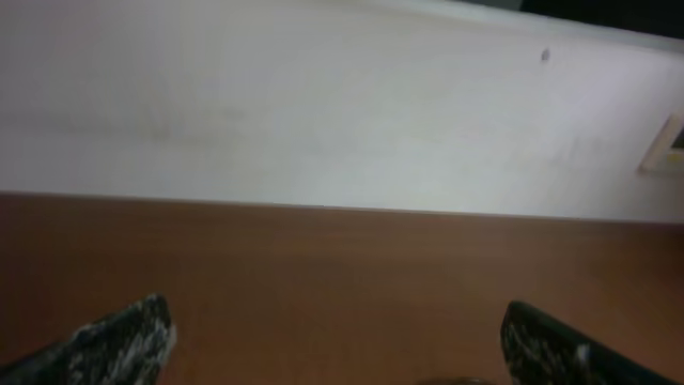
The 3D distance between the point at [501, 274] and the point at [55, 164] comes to 76.6cm.
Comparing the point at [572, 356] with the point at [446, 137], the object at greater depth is the point at [446, 137].
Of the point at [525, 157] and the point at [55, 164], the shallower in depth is the point at [55, 164].
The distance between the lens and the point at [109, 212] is 57.1cm.
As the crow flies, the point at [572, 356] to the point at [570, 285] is 62.9cm.
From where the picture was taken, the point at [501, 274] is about 58.3cm away.
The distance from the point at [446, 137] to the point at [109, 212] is 60.4cm.
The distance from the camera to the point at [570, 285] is 58.4cm.
